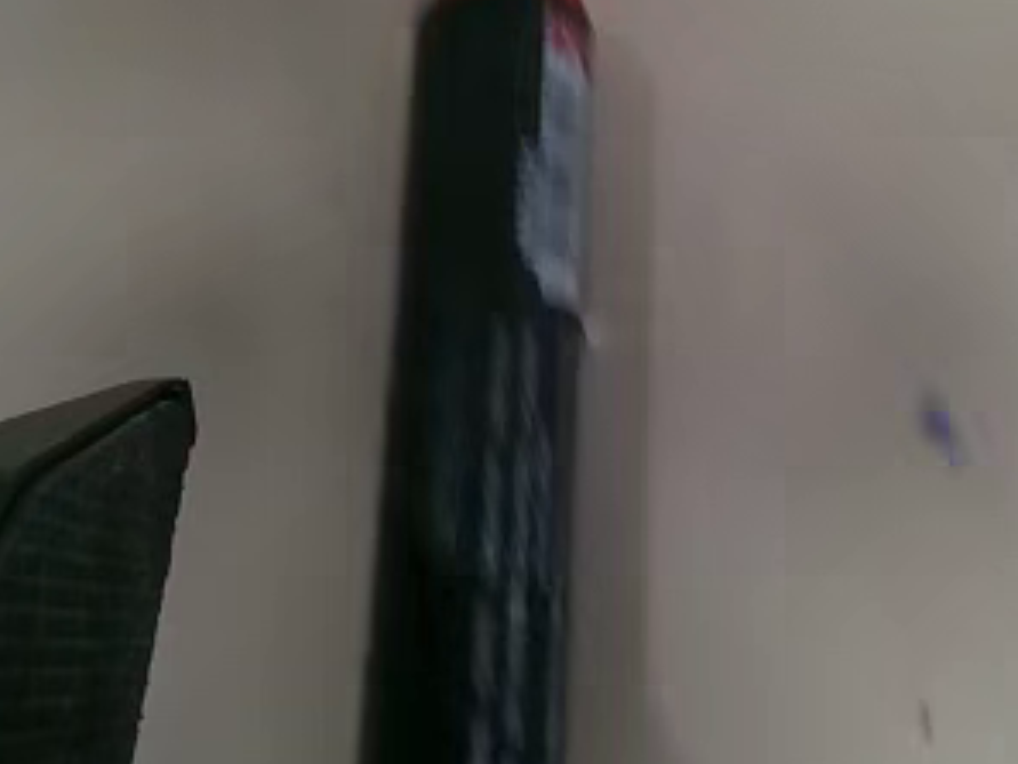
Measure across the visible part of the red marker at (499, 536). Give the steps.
Real span ≈ 1.9 cm
Edges: (378, 532), (573, 540)
Span in pixels = √((573 - 378)² + (540 - 532)²) = 195 px
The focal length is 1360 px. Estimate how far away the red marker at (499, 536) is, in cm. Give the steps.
Distance = focal length · real span / span in pixels = 1360 · 1.9 / 195 = 13.3 cm
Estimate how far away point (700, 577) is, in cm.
13.8
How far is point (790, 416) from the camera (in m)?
0.145
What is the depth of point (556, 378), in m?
0.138
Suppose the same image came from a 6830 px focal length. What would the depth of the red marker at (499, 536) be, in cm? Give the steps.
Distance = focal length · real span / span in pixels = 6830 · 1.9 / 195 = 66.5 cm
